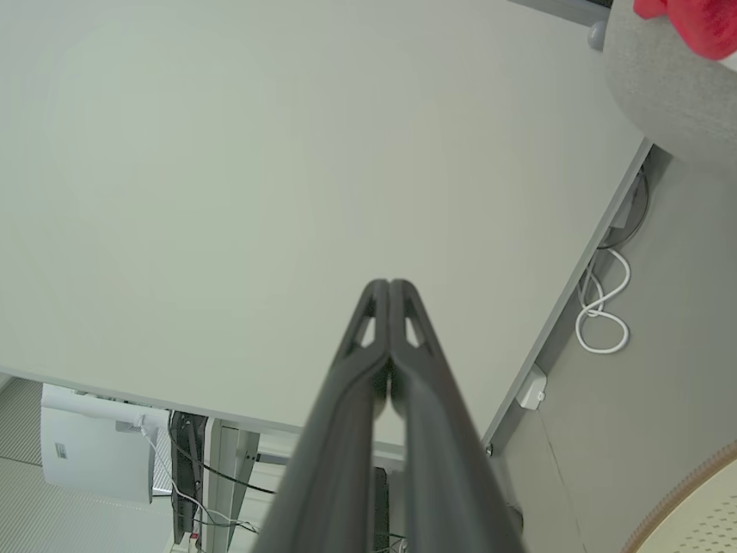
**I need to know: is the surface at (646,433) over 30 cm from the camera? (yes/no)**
Yes

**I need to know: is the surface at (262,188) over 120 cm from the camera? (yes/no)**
No

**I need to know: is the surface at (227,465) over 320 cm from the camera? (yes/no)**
No

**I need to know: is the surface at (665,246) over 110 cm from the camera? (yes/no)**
No

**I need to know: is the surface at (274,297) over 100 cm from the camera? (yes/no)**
No

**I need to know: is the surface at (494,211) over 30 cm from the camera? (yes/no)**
Yes

